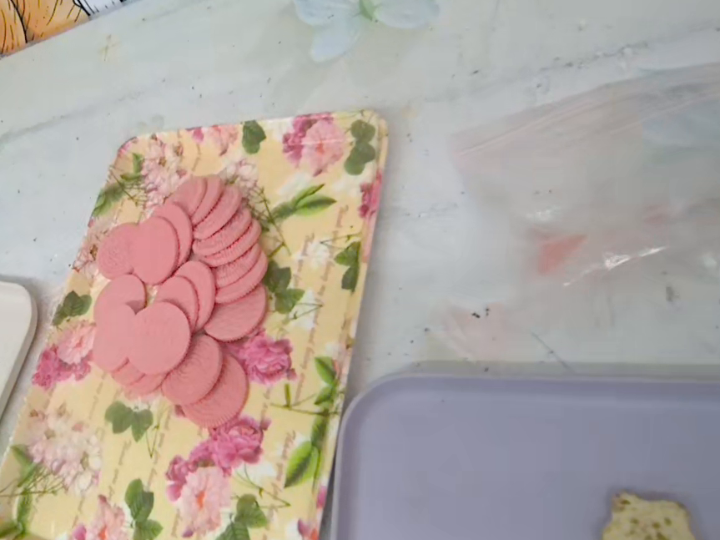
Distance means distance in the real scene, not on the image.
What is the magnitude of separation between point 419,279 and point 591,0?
0.194m

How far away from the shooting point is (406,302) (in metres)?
0.331

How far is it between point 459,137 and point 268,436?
0.661 ft

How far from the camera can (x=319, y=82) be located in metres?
0.425

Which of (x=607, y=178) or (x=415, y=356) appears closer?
(x=415, y=356)

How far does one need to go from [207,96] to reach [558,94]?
24.1cm

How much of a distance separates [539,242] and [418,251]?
5.7cm

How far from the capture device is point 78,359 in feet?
1.141

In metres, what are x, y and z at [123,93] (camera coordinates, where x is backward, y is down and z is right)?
(-0.477, -0.151, -0.210)

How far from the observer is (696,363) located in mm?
296

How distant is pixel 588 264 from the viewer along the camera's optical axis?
1.062ft

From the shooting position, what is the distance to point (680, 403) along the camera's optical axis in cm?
28.7

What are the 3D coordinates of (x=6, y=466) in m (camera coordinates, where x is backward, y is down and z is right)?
(-0.310, 0.119, -0.224)

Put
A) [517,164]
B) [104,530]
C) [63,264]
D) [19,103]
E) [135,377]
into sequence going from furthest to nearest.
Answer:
[19,103], [63,264], [517,164], [135,377], [104,530]

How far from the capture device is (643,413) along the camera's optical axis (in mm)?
287

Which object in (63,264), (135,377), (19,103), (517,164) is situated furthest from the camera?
(19,103)

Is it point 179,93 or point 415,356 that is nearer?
point 415,356

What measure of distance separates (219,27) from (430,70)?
0.193 meters

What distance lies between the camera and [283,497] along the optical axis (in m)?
0.289

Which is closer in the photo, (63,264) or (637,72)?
(637,72)

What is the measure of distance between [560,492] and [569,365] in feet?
0.181

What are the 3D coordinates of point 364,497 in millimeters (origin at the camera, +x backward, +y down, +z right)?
(-284, 104, 0)

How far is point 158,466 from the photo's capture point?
0.306m
